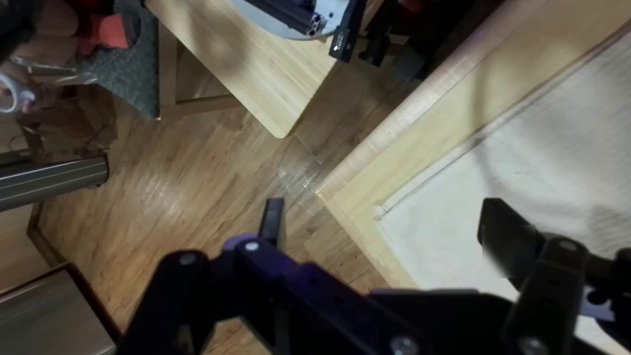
Question: Please report the distance between the lens and point 309,17. Roughly is fine. Say it as you would aloud.
Answer: four hundred thirteen millimetres

Question: Along the viewing direction, how far away is point 587,87? Roughly is fine. Say it as you would aloud.
Answer: two hundred ninety-three millimetres

Question: Looking at this photo, is point 536,39 or point 186,329 farther from where the picture was taken?
Answer: point 536,39

Question: What's the camera depth reading for point 253,122? Roughly is fine. Say it as you would aloud.
Answer: one thousand five hundred thirty-eight millimetres

Question: Can you tell how far point 73,271 is from the camera? Roughly is fine. Say it as you would aloud.
Answer: two thousand eight hundred ninety-eight millimetres

Question: Tell me how far into the scene point 384,111 sits, measured from the camera. Roughly is fine. Say it as you would aloud.
Answer: one thousand two hundred thirty-one millimetres

